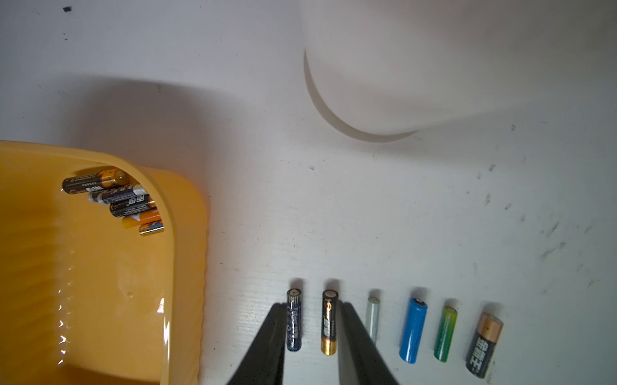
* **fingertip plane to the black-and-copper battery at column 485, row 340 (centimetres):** 4.9
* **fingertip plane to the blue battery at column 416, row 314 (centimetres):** 5.7
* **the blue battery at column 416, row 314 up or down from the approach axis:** down
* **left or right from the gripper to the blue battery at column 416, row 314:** right
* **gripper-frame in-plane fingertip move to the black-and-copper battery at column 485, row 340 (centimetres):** right 14.8, then down 9.8
